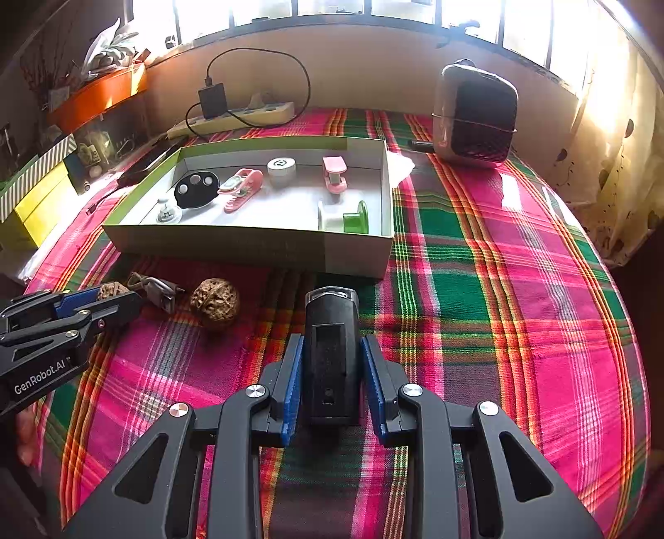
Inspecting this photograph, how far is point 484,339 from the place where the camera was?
12.9 centimetres

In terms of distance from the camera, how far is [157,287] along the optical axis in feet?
0.460

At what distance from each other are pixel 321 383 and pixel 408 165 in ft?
0.837

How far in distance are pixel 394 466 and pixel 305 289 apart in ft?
0.365

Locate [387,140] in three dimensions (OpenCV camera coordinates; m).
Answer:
(0.080, -0.193, 0.315)

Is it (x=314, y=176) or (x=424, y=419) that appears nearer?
(x=424, y=419)

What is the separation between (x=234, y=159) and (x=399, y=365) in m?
0.269

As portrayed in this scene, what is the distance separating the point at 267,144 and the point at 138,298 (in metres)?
0.195

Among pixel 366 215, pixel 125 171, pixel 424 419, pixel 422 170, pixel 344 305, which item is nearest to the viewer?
pixel 424 419

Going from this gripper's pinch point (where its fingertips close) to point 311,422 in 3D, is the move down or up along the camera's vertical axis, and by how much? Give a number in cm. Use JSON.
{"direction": "down", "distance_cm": 2.4}

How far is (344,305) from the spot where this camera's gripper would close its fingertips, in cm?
2.6

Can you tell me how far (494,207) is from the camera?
21.6cm

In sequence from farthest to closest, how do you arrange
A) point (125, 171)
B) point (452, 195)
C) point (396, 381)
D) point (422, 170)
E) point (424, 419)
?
point (125, 171), point (422, 170), point (452, 195), point (396, 381), point (424, 419)

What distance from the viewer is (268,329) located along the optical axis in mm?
138

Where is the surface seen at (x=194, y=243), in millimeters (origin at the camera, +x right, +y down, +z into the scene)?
(-93, -24, 156)

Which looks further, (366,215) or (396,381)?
(366,215)

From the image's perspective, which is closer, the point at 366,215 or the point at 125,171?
the point at 366,215

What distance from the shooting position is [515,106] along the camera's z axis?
0.641ft

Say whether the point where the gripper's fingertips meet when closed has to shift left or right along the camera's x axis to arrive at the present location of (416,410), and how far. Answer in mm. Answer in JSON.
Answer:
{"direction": "right", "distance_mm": 26}

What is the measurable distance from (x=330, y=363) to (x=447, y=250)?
0.126 meters

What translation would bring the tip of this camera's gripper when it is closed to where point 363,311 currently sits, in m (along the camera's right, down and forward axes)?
(0.018, -0.017, 0.014)

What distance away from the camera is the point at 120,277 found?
16.4 centimetres

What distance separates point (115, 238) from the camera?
16.4 cm

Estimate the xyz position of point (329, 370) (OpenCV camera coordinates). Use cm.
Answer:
(0.0, 3.8, 10.2)

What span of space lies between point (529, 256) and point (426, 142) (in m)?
0.217

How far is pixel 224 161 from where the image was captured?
0.255m

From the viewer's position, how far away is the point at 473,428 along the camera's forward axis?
6.1cm
